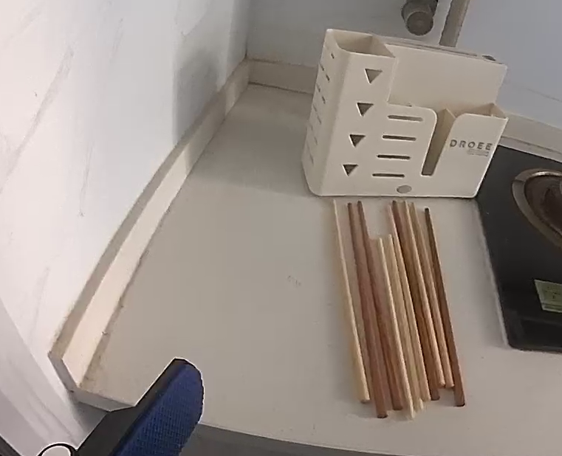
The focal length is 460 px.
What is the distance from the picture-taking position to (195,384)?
0.359 feet

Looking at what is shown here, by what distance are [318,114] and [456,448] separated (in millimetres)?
349

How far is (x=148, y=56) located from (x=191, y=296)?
8.19 inches

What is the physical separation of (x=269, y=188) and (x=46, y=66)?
0.301 m

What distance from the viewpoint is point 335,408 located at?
0.298 meters

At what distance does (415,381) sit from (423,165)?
0.275 meters

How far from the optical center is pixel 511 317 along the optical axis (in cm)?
36.1

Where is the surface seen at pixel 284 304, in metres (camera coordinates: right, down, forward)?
(0.002, 0.062, 0.372)

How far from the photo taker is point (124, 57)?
325 mm

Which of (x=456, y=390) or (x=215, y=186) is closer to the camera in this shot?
(x=456, y=390)

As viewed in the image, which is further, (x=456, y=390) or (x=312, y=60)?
(x=312, y=60)

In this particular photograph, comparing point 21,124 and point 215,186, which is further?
point 215,186

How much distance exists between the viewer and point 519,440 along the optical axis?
0.274 m

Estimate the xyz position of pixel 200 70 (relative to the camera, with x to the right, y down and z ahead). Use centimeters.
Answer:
(-10.1, -18.2, 50.9)

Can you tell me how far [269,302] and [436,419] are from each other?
0.161 metres

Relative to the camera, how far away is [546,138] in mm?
688

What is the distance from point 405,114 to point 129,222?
0.935 ft

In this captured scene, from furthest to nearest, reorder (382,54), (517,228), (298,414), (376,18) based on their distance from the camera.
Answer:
(376,18)
(517,228)
(382,54)
(298,414)

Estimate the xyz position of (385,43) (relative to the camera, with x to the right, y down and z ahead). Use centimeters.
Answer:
(9.8, -18.7, 42.5)

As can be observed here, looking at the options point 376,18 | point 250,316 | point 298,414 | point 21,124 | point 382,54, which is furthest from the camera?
point 376,18

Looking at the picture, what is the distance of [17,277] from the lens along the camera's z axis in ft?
0.771

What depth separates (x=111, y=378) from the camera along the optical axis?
0.983 ft

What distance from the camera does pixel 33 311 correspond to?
0.254 metres
